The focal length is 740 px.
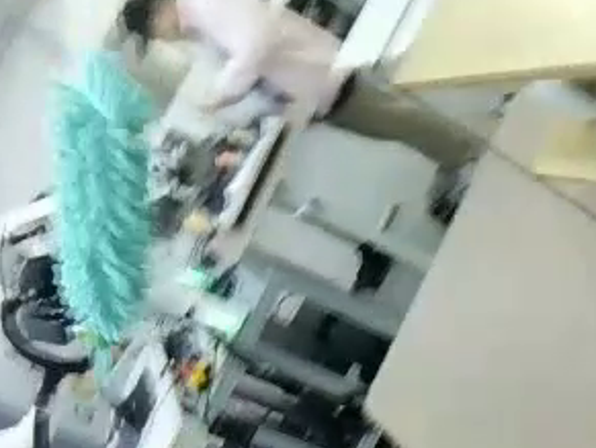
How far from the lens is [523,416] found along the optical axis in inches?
32.23

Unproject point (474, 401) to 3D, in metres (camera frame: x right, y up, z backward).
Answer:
(0.225, -0.232, -0.914)

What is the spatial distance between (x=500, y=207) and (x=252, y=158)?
133.3 centimetres

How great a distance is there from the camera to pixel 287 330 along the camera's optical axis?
8.460 feet

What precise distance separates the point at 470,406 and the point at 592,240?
0.879 feet

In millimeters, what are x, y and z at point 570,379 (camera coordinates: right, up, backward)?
(303, -176, -773)

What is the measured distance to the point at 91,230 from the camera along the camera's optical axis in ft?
1.911

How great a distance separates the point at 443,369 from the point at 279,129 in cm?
139.4

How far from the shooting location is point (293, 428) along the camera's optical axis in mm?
2633

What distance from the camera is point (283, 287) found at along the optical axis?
237.7 cm

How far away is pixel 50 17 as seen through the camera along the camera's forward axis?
548.8 centimetres

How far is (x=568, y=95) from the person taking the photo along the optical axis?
667 mm

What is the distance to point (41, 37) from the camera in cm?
549.8

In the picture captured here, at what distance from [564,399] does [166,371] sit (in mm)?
2084

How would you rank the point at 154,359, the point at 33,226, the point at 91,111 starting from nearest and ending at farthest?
the point at 91,111 < the point at 33,226 < the point at 154,359

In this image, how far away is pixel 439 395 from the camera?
0.996m

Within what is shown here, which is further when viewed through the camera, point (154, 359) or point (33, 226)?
point (154, 359)

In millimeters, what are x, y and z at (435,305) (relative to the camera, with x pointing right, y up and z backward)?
(208, -126, -1104)

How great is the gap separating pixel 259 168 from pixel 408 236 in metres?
0.993

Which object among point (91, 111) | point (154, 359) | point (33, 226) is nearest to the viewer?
point (91, 111)

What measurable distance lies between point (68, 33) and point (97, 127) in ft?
18.081
